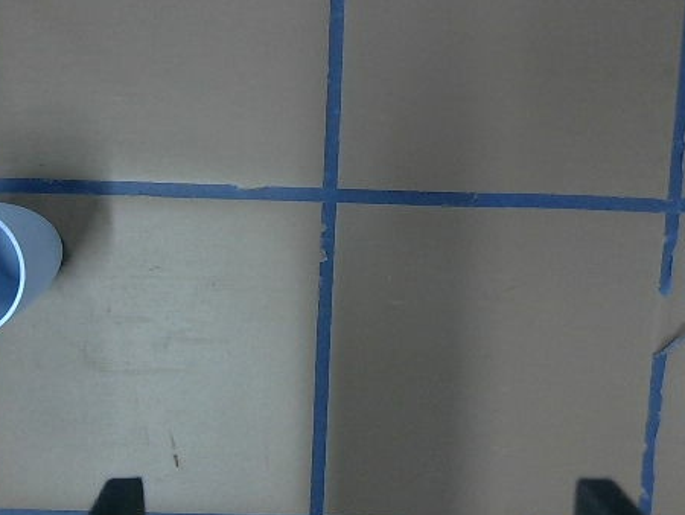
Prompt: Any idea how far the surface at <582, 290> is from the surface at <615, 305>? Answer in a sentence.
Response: The segment joining the surface at <582, 290> and the surface at <615, 305> has a length of 2.7 centimetres.

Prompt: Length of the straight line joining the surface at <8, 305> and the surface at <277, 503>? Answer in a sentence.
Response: Taking depth into account, the surface at <8, 305> and the surface at <277, 503> are 23.4 centimetres apart.

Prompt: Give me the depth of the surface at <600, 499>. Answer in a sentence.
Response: The depth of the surface at <600, 499> is 13.8 centimetres.

